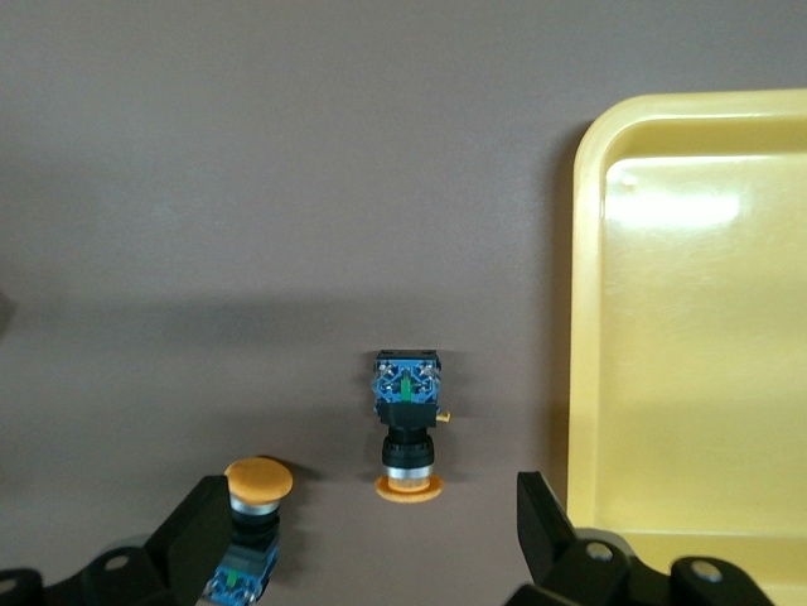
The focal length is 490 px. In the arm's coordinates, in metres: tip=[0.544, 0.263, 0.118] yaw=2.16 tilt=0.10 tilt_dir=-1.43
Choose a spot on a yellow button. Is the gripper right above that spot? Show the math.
Yellow button: at (410, 423)
Spot straight below the gripper: (400, 405)
Error right in the image: about 0.006 m
Error up in the image: about -0.010 m
Image right, in the arm's axes = (cos(yaw), sin(yaw)) = (cos(2.16), sin(2.16)) = (-0.556, 0.831)
Image up, in the arm's axes = (-sin(yaw), cos(yaw)) = (-0.831, -0.556)
Move = error right * image right + error up * image up = 0.006 * (-0.556, 0.831) + (-0.010) * (-0.831, -0.556) = (0.005, 0.011) m
Target = tip + move = (0.544, 0.263) + (0.005, 0.011) = (0.549, 0.274) m
Length of the move = sqrt(0.005^2 + 0.011^2) = 0.012 m
Lined up (within 0.02 m)? 0.012 < 0.02, so yes
